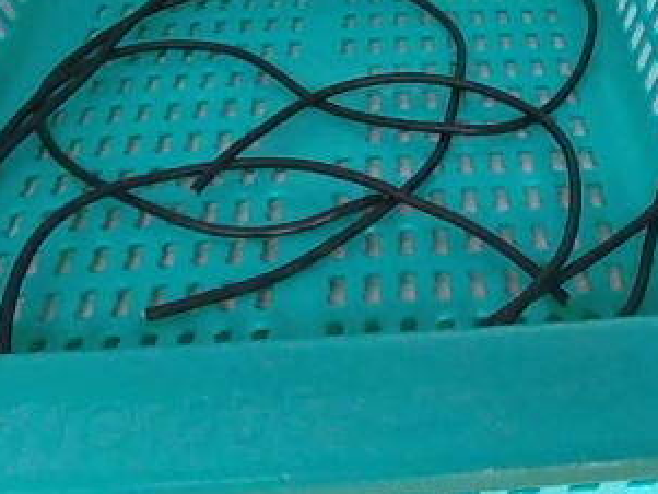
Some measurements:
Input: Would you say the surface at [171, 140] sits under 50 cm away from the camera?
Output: yep
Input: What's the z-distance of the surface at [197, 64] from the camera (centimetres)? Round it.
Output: 29 cm
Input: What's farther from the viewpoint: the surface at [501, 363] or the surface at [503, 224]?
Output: the surface at [503, 224]
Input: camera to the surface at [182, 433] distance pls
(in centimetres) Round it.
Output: 8 cm
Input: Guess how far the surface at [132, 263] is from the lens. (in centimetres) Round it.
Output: 24 cm
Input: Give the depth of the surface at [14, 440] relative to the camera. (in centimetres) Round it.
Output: 8 cm
